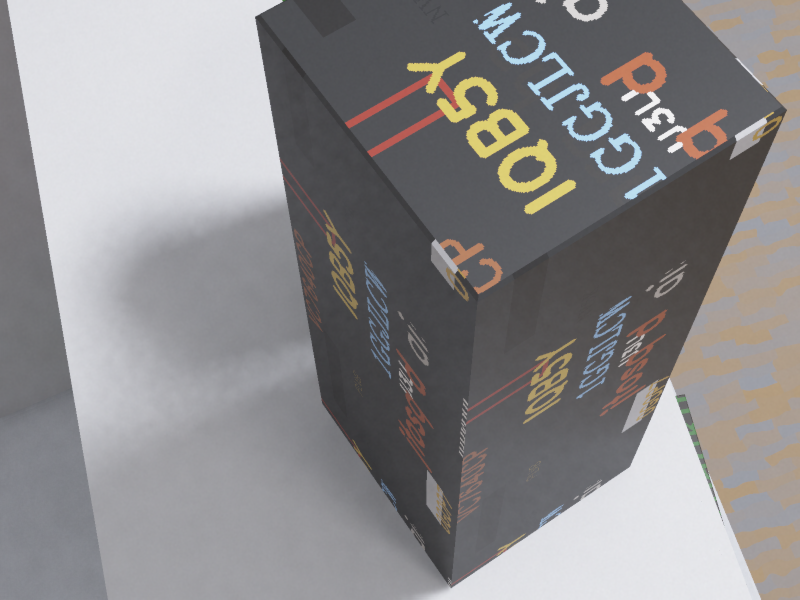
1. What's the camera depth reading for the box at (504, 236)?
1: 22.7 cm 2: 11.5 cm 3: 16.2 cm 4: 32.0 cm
1
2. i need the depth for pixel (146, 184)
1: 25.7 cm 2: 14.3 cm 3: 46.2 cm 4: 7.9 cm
3
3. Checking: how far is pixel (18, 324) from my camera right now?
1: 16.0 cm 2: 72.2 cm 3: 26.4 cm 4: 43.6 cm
2
